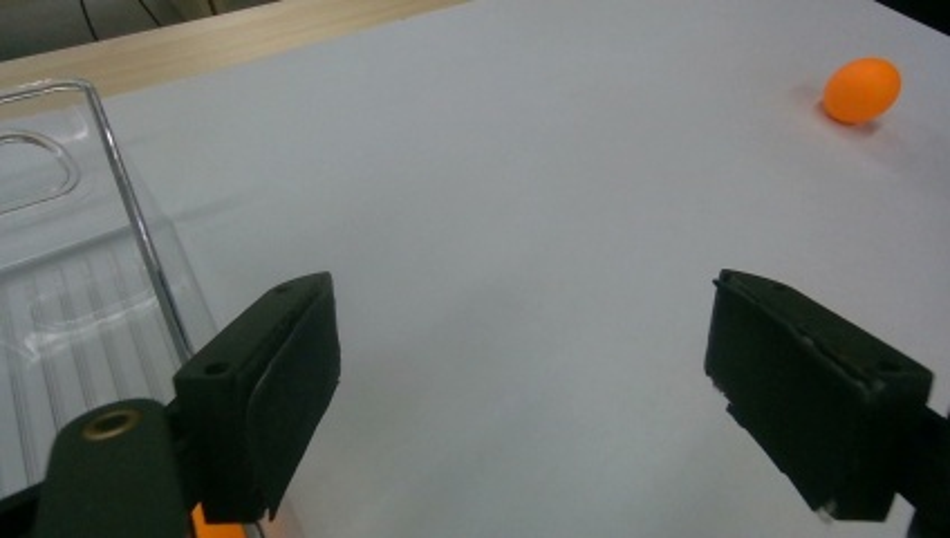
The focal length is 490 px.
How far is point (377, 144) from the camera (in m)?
0.275
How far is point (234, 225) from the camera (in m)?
0.235
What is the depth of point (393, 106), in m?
0.295
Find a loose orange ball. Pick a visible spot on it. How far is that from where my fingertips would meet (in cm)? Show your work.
Where the fingertips would meet: pixel (516, 301), depth ~ 11.4 cm
Loose orange ball: pixel (863, 93), depth ~ 30.6 cm
Forward = object depth - fingertip depth = 30.6 - 11.4 = 19.2 cm
Right of the fingertips ~ 23.7 cm
Down from the fingertips ~ -12.0 cm
Distance = sqrt(forward**2 + right**2 + down**2) = sqrt(19.2**2 + 23.7**2 + (-12.0)**2) = 32.8 cm
